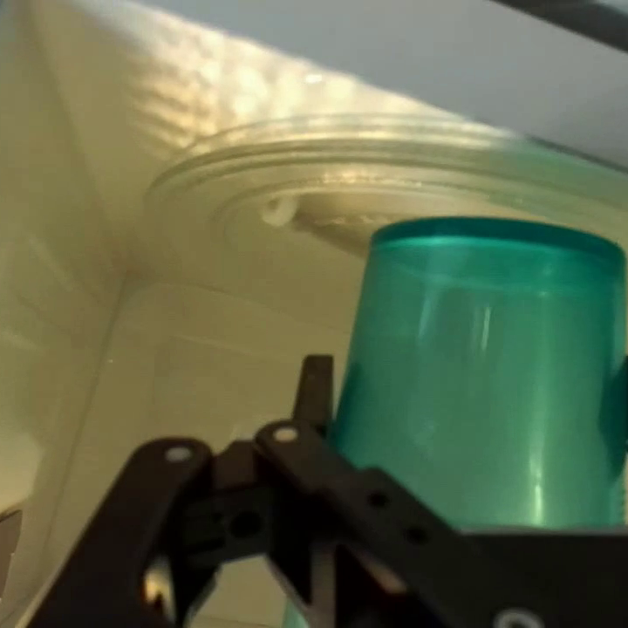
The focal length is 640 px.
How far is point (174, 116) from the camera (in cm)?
17.5
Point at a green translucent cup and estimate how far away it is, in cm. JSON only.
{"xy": [483, 402], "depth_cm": 14.3}
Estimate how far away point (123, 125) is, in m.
0.185
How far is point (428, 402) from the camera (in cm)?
14.6
